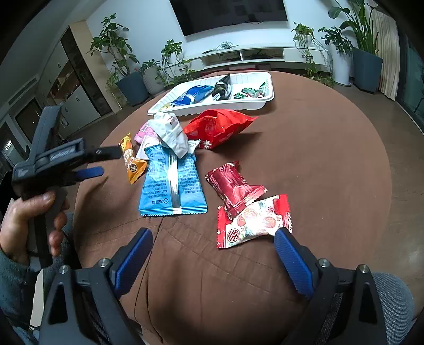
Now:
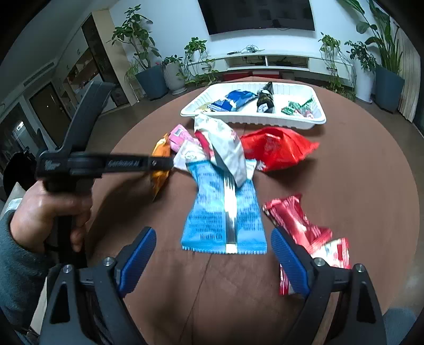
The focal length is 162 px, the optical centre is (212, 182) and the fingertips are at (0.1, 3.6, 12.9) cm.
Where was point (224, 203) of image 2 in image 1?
[167, 173]
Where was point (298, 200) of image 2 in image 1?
[234, 165]
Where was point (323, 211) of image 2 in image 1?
[262, 174]
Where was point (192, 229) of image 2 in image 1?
[145, 196]
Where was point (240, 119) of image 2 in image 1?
[196, 110]
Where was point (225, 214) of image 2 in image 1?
[170, 181]
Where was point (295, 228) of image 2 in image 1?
[226, 187]
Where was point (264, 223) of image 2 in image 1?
[204, 187]
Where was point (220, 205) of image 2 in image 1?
[164, 174]
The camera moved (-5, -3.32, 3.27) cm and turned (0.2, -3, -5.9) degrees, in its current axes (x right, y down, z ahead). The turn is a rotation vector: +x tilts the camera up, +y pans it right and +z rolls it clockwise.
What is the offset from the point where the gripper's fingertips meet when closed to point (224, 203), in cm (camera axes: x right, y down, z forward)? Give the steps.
Match in image 1: (167, 173)
Lens distortion: small
With the camera's turn undone = (167, 173) rotated by (-0.2, 3, 5.9) degrees = (177, 170)
Shift in x = 177 − 224 = -47 px
Pixels from centre = 177 − 212 = -35 px
Depth = (focal length × move right − pixels from centre × move ahead) ÷ shift = (162 × (-5) − (-35) × 3.27) ÷ (-47) = (-810 − (-114.45)) ÷ (-47) = -695.55 ÷ (-47) = 14.8 cm
Right of the camera = (x − centre x) × depth ÷ focal length = (224 − 212) × 14.8 ÷ 162 = 1.1 cm
Down from the camera = (y − centre y) × depth ÷ focal length = (203 − 182) × 14.8 ÷ 162 = 1.9 cm
From the fingertips = (right, down, depth) − fingertips = (1.1, 1.9, 14.8) − (0.1, 3.6, 12.9) = (1.0, -1.7, 1.9) cm
If I closed now, would that point be between the fingertips? no
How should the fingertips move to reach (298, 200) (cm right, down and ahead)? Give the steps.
Match in image 1: (234, 165)
Lens distortion: too large to triangulate
Estimated depth ≈ 14.4 cm
Right of the camera ≈ 8.5 cm
Down from the camera ≈ 1.7 cm
From the fingertips = (right, down, depth) − fingertips = (8.5, 1.7, 14.4) − (0.1, 3.6, 12.9) = (8.4, -1.9, 1.5) cm
If I closed now, would that point be between the fingertips? no
